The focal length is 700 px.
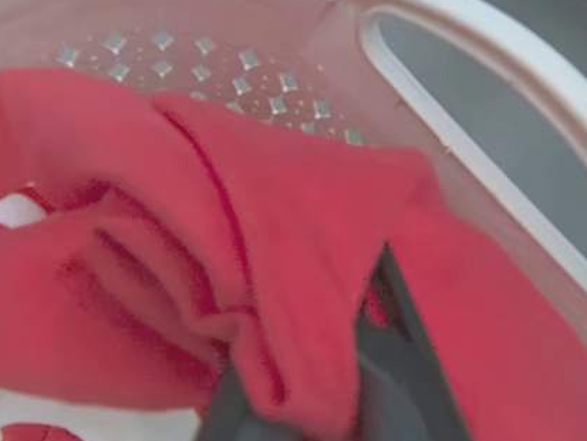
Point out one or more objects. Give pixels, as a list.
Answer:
- red clothing [78, 298]

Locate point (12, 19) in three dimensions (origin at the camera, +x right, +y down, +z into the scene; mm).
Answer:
(-73, -53, 185)

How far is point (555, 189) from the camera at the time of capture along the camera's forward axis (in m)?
0.346

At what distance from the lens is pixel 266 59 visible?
0.194 meters

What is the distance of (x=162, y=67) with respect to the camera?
211mm

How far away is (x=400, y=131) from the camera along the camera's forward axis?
0.179 meters

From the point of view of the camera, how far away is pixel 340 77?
0.182 m

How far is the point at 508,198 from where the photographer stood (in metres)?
0.170

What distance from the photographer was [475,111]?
1.150 ft

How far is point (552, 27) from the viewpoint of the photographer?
36.7 centimetres
